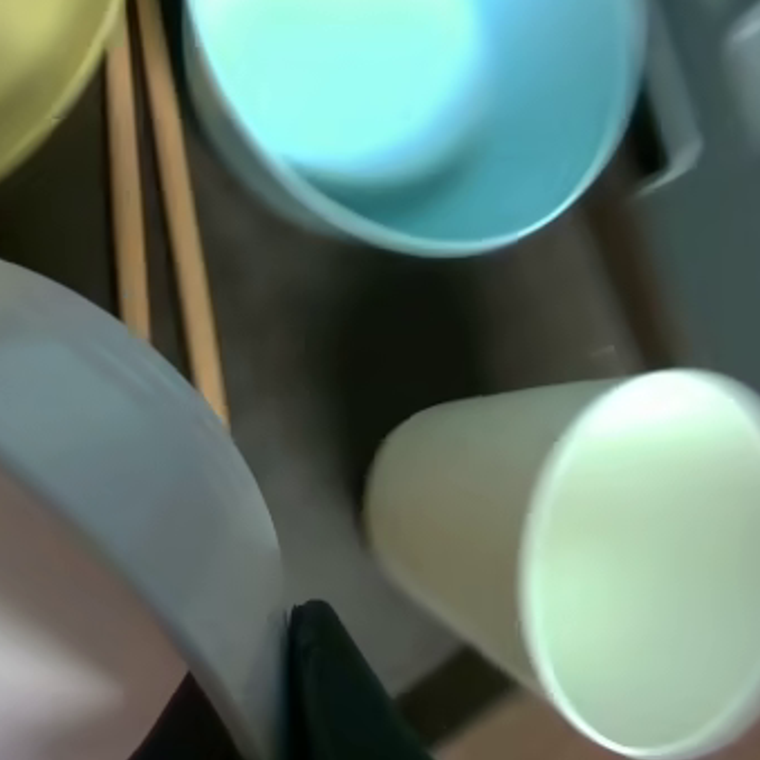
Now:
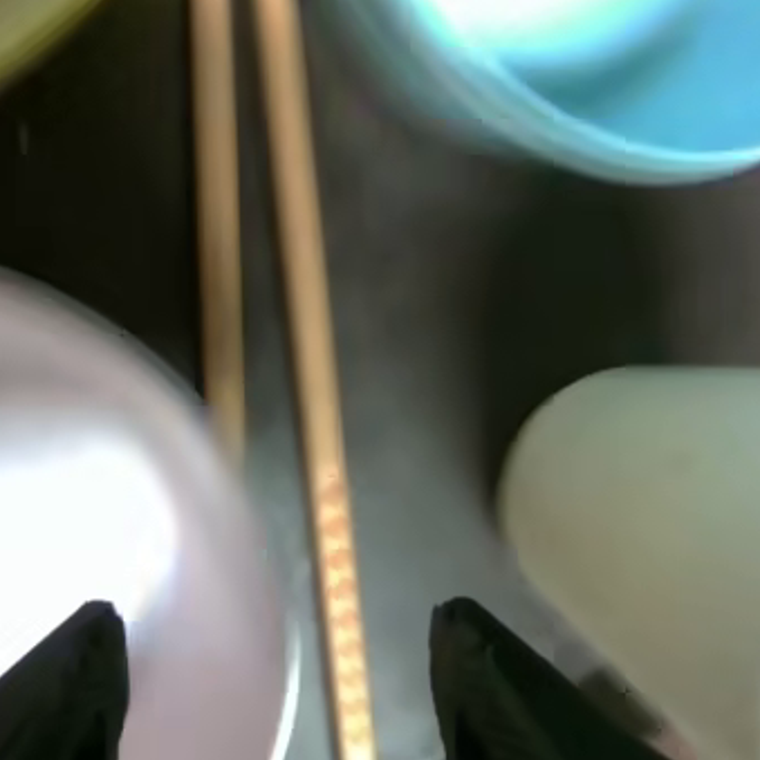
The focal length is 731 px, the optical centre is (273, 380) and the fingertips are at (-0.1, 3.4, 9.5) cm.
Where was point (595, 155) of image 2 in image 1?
[389, 244]
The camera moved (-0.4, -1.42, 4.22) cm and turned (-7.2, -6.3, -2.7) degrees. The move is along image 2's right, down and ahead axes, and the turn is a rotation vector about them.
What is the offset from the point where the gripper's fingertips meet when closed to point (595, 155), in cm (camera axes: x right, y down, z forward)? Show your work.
Match in image 1: (389, 244)
Lens distortion: small
Corrected for the turn = (389, 244) rotated by (7.2, 6.3, 2.7) degrees = (487, 149)
Shift in x = 487 - 595 = -108 px
Pixels from centre = 487 - 273 = 214 px
Depth = (focal length · move right - pixels from centre · move ahead) / shift = (731 · (-0.4) - 214 · 4.22) / (-108) = (-292.4 - 903.08) / (-108) = -1195.48 / (-108) = 11.1 cm
Right of the camera = (x - centre x) · depth / focal length = (595 - 273) · 11.1 / 731 = 4.9 cm
Down from the camera = (y - centre y) · depth / focal length = (155 - 380) · 11.1 / 731 = -3.4 cm
Offset = (right, down, depth) - fingertips = (4.9, -3.4, 11.1) - (-0.1, 3.4, 9.5) = (5.0, -6.8, 1.6) cm
If I closed now, would that point be between the fingertips? no
